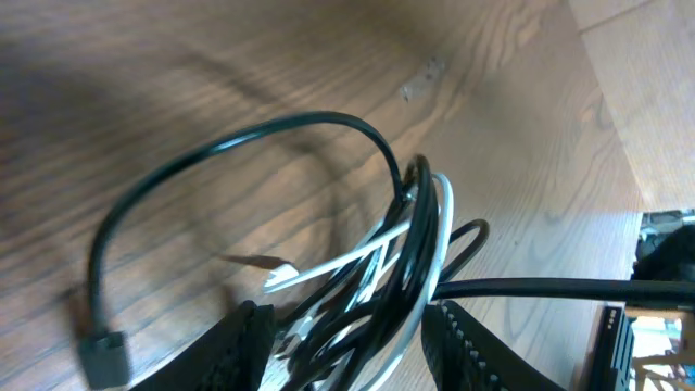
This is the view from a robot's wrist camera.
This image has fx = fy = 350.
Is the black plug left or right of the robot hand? Left.
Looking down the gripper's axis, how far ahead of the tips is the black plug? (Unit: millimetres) Approximately 32 mm.
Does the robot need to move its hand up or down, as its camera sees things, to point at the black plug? Move the hand down.
